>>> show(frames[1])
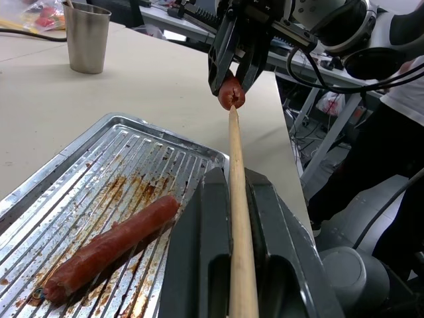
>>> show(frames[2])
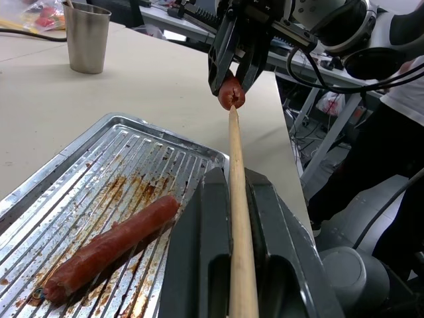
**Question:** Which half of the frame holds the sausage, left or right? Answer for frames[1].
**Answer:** left

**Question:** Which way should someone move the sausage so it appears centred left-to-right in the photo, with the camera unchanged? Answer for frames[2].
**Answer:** right

